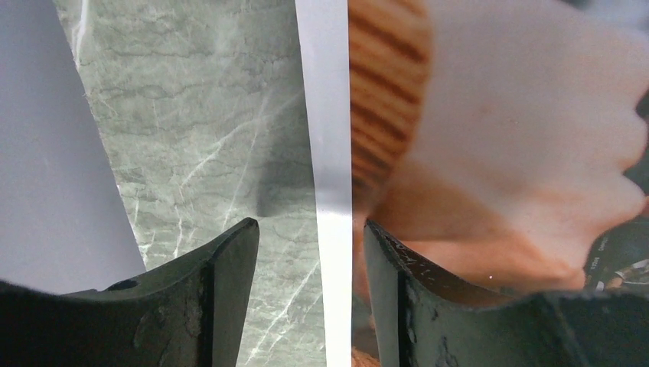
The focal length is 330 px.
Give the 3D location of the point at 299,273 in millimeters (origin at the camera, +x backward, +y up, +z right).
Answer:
(-175, -46, -13)

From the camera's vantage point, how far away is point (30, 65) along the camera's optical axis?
0.421 feet

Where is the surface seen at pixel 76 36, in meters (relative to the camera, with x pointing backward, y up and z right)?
(-0.125, 0.057, -0.095)

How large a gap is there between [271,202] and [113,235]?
3.84 inches

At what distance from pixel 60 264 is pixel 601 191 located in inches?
9.19

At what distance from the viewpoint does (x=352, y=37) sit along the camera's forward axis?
0.11 m

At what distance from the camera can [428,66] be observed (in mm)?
110

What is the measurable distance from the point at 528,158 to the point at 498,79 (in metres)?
0.03

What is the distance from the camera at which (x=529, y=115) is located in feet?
0.37

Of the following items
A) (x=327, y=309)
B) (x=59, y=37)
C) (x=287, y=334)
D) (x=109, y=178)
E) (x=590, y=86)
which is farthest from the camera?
(x=287, y=334)

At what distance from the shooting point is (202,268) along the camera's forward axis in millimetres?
87

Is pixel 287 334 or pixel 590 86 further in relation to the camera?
pixel 287 334

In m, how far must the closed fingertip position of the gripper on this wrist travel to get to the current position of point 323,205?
0.01

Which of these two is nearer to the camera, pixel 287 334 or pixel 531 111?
pixel 531 111

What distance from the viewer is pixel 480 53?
0.349 feet

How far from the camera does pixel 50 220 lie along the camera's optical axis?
0.480 ft

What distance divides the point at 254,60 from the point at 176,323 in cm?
9.1

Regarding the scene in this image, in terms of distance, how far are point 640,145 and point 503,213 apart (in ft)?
0.16

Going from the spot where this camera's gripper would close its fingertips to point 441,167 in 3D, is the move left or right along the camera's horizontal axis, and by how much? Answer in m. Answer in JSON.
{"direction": "right", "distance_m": 0.052}

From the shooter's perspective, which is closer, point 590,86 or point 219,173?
point 590,86

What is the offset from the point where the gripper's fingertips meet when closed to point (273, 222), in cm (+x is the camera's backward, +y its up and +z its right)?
(-1.0, 0.0, -1.8)

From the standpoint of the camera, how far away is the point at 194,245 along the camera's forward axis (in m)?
0.18

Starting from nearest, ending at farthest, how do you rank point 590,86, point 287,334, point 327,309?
point 590,86, point 327,309, point 287,334

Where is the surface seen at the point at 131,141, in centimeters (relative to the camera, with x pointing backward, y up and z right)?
(-14.7, 2.0, -8.6)

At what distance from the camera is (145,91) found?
0.13m

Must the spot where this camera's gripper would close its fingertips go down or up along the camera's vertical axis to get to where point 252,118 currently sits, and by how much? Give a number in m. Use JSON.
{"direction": "up", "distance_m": 0.044}

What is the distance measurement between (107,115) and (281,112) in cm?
7.8
